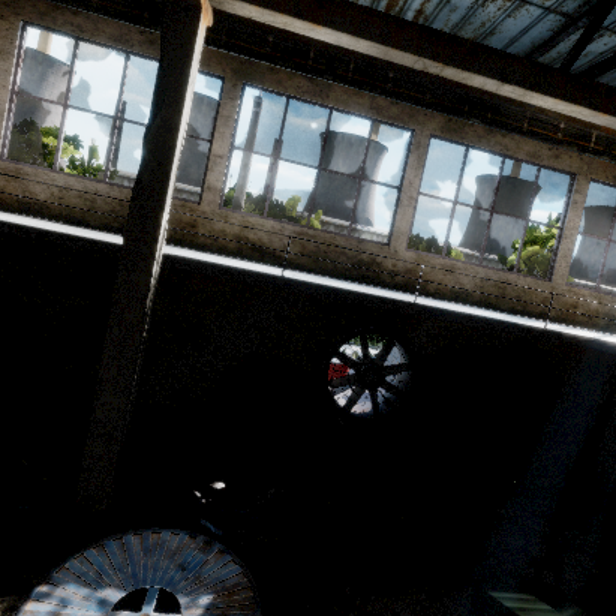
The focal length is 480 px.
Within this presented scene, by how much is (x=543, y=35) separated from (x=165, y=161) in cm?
741

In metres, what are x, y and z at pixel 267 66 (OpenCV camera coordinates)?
(-0.78, -4.98, 9.73)

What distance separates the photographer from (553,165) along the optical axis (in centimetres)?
1044

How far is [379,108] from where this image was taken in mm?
9998

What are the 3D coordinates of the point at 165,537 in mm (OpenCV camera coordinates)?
(-1504, 2466, 5576)

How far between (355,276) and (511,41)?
577 centimetres

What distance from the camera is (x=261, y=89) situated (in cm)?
985

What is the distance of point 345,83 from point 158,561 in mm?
8913

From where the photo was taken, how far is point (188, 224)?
10.1 meters

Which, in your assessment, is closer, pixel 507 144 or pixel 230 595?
pixel 230 595

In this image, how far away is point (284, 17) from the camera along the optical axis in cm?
684

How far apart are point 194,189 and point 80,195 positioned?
148 ft

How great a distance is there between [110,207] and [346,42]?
18.6 feet

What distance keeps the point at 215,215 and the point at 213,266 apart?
266 centimetres

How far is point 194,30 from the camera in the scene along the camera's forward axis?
22.1ft

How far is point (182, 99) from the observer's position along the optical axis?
6.86 meters

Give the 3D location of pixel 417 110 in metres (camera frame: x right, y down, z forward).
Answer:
(2.42, -4.36, 10.06)

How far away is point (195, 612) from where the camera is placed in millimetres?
4822

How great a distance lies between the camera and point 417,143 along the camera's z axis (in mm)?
10161
